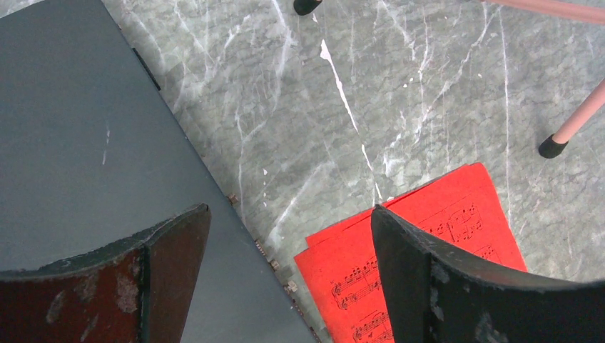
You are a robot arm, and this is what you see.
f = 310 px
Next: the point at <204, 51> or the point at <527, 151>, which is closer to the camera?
point at <204, 51>
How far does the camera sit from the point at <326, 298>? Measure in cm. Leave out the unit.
28.8
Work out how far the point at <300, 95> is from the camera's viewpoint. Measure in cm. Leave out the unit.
30.5
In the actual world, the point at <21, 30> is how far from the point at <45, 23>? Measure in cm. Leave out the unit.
1.6
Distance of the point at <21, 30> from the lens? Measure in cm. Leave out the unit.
22.5
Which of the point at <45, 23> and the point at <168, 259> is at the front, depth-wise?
point at <168, 259>
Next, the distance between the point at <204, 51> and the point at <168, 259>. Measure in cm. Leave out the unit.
24.3
